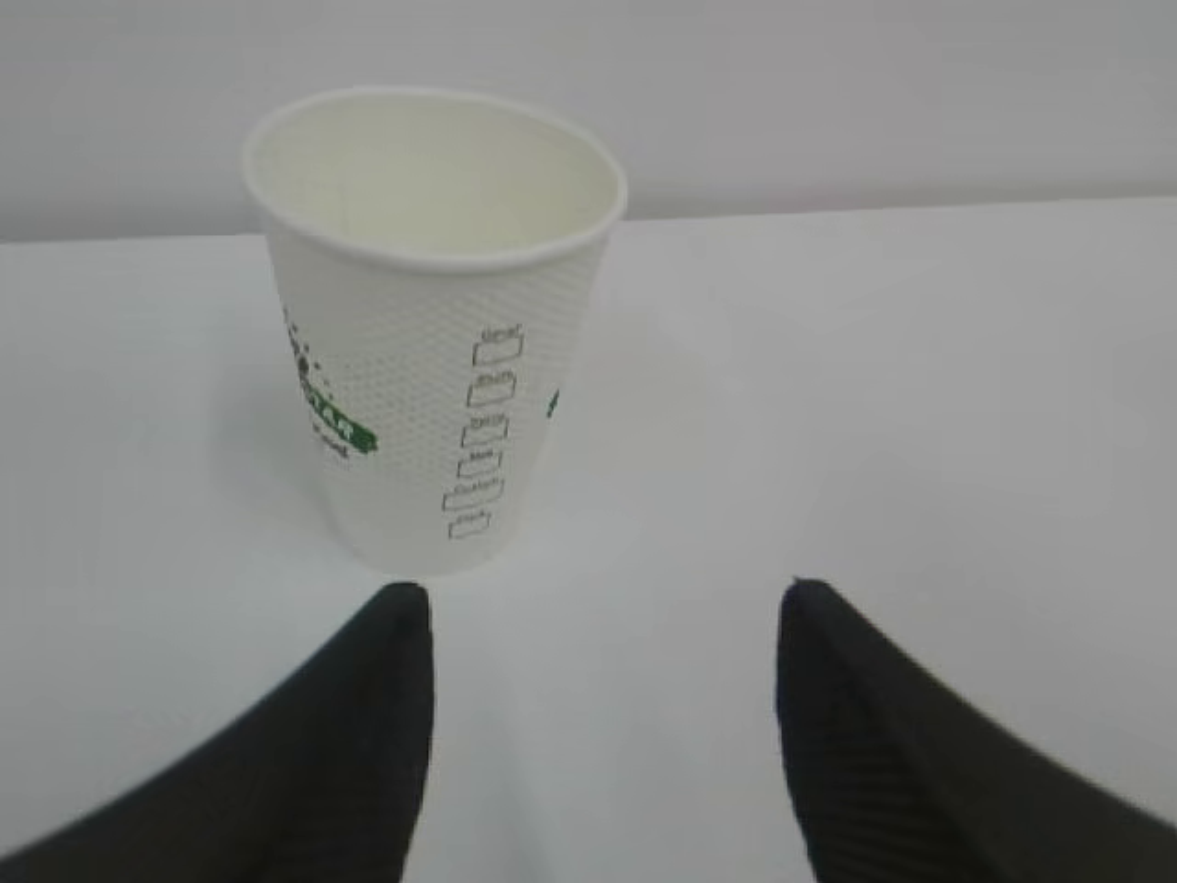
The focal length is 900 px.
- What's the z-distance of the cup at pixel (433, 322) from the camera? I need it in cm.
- Roughly 18.7 cm.
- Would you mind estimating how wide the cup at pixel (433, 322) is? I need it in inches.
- 2.9 in or so.
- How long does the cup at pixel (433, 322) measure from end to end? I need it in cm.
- It's about 11.6 cm long.
